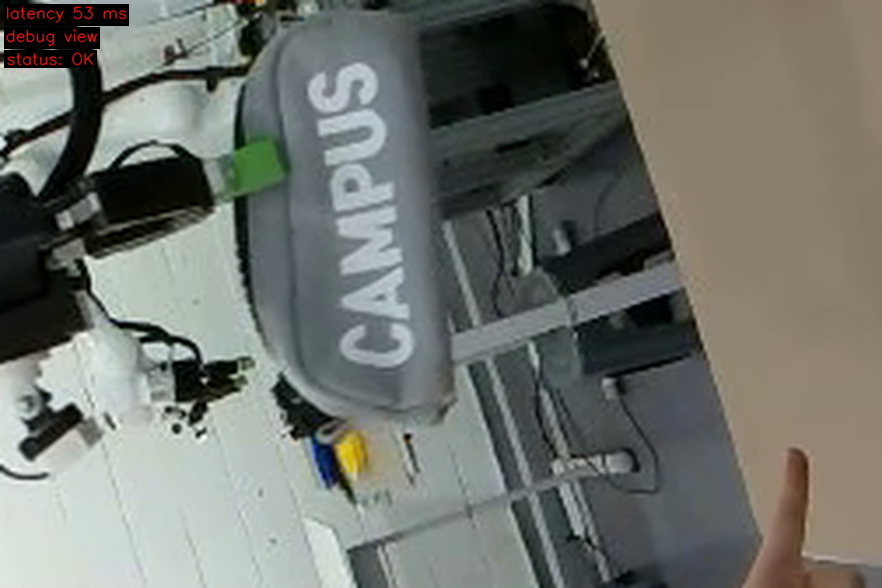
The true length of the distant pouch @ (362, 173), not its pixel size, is 20.6 centimeters.
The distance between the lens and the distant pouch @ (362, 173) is 61.2 centimeters.
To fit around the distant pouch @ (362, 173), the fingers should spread 10.2 centimeters.
